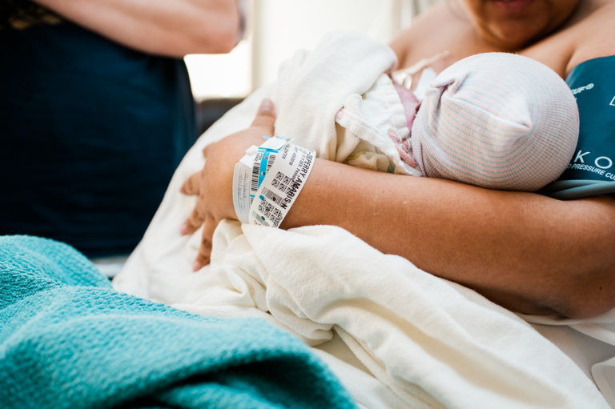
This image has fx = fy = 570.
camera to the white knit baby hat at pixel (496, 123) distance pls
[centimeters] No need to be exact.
38 cm

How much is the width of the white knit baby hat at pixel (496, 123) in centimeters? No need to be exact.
12 cm

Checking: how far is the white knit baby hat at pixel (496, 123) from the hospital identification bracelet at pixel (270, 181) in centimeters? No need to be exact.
17 cm

